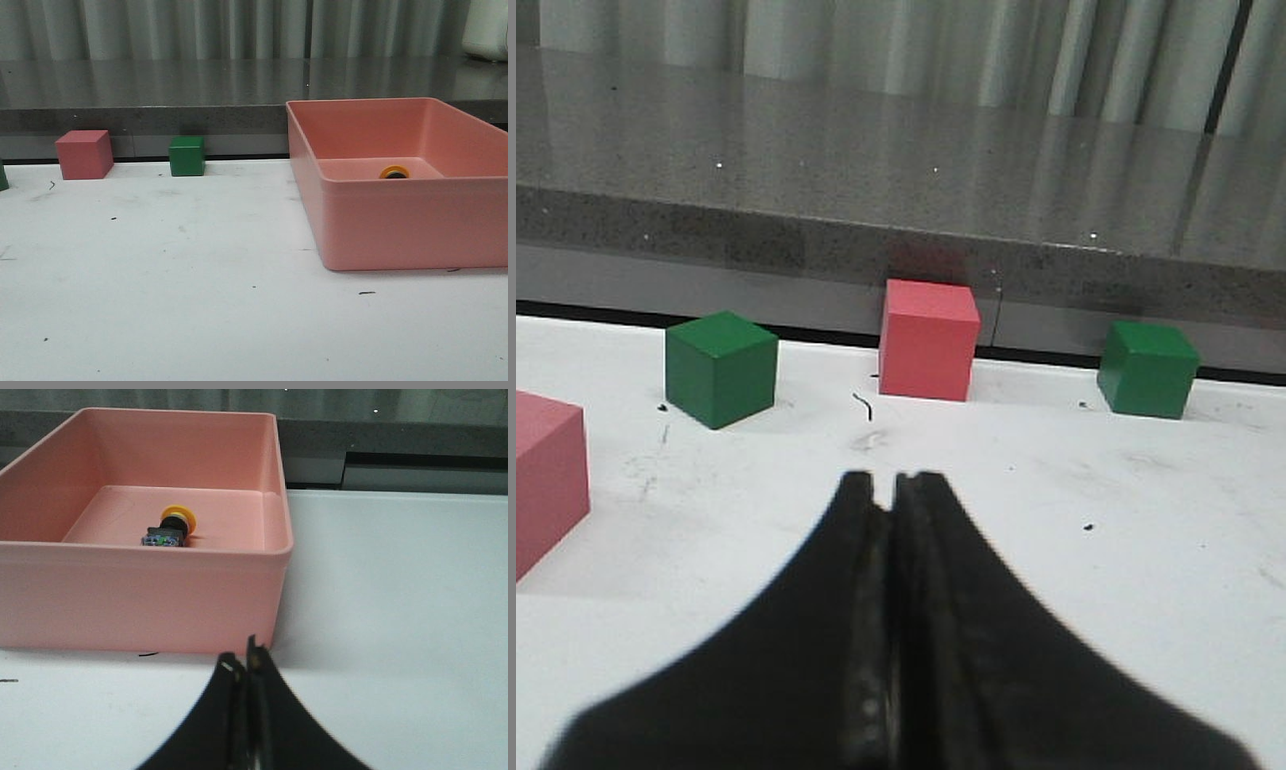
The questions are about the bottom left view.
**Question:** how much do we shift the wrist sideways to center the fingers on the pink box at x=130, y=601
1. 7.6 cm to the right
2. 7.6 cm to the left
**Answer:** 2

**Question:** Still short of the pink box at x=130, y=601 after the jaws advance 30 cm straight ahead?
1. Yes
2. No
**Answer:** 2

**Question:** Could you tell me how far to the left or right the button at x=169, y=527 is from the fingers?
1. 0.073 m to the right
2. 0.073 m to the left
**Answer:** 2

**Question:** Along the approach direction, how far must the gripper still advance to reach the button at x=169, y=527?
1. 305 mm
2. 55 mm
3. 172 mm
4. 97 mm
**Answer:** 1

